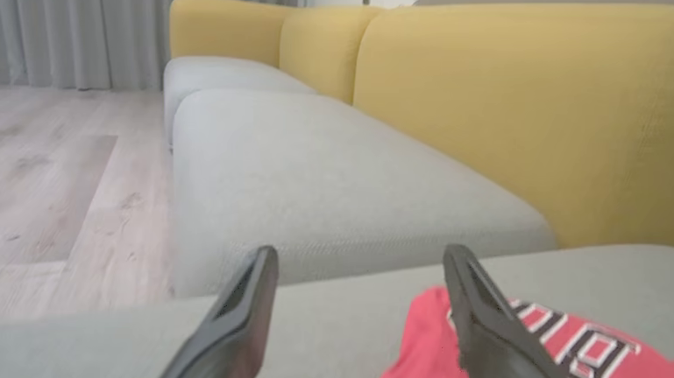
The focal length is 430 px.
pixel (368,15) vs pixel (216,7), which is further away
Pixel (216,7) is further away.
distance camera pixel (434,108)
The camera is 109.9cm from pixel (434,108).
Please tell me the depth of pixel (613,227) as seen from the camera.
Roughly 66.4cm from the viewpoint.
